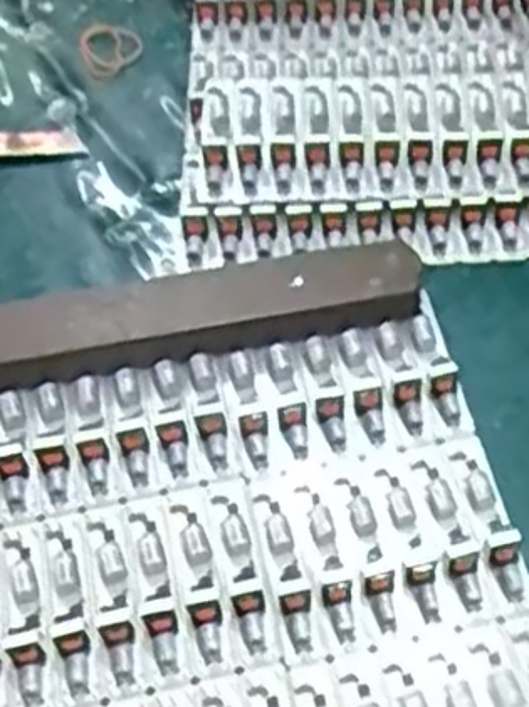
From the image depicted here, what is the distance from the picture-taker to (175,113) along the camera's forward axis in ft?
1.706

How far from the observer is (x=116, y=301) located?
0.430 meters

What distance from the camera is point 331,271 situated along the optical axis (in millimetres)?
428

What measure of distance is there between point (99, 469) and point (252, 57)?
0.239m

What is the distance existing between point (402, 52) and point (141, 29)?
0.133 meters

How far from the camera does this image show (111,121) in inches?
20.45

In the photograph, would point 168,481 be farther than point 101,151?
No

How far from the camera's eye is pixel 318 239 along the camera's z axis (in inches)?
17.83

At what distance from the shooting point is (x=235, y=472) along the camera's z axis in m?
0.385

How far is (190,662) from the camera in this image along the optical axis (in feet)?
1.112

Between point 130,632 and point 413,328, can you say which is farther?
point 413,328

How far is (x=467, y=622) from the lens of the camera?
34.0 centimetres

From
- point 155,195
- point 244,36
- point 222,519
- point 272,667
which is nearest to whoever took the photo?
point 272,667

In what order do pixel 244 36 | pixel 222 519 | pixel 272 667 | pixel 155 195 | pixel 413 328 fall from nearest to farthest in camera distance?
pixel 272 667, pixel 222 519, pixel 413 328, pixel 155 195, pixel 244 36

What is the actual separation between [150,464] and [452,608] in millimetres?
125

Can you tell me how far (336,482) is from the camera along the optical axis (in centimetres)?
38.1

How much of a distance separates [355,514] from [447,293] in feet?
0.375

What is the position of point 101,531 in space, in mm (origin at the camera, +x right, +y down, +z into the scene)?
(-59, 65, 375)

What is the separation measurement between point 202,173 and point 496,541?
0.220 m

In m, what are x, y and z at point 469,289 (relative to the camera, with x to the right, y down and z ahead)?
(0.086, -0.026, 0.435)

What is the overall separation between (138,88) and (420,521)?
0.281 metres

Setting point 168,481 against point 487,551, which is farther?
point 168,481

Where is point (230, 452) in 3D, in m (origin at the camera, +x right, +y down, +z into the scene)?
(-0.013, 0.038, 0.389)
